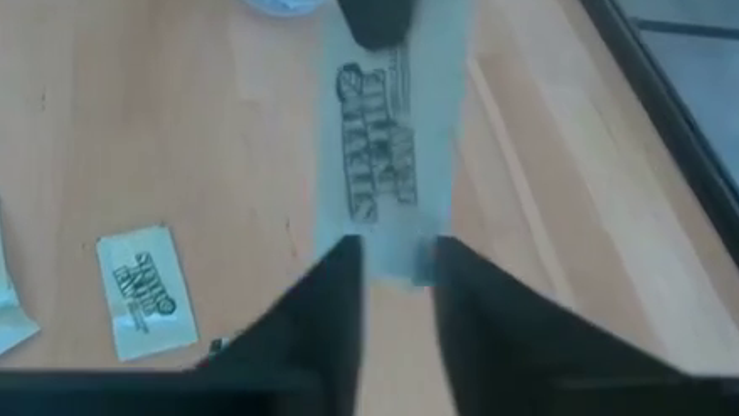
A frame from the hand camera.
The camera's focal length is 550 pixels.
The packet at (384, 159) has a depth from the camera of 11 centimetres.
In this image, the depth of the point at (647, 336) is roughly 34 centimetres.
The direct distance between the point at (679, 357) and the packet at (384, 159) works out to 30 centimetres.
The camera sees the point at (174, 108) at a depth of 31 centimetres.
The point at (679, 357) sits 34 centimetres from the camera.
